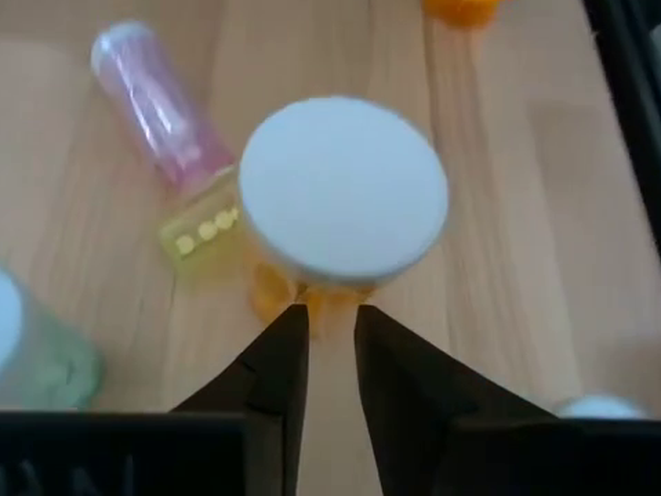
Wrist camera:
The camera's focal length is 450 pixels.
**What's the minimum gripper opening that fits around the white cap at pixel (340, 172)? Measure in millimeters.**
44 mm.

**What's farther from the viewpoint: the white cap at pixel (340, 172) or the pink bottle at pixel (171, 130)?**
The pink bottle.

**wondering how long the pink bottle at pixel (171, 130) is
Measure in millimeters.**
65 mm.

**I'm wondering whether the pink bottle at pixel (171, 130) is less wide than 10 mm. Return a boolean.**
False

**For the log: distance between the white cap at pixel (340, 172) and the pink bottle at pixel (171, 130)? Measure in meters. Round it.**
0.09 m.

